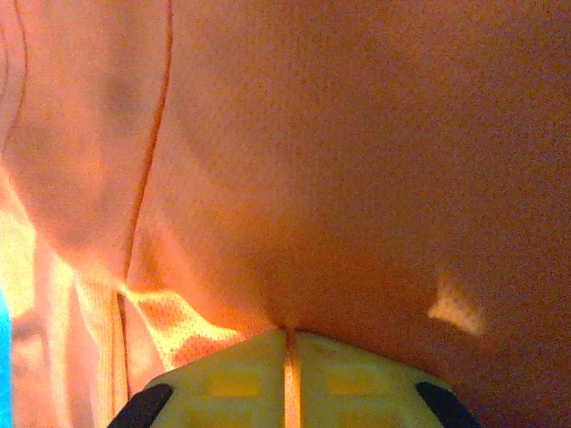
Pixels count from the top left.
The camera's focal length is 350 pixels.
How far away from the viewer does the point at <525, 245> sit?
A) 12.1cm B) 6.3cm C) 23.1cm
B
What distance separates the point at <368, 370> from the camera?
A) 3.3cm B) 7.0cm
B
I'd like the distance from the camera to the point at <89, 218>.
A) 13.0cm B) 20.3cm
A
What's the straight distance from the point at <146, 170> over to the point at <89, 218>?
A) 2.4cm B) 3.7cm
B
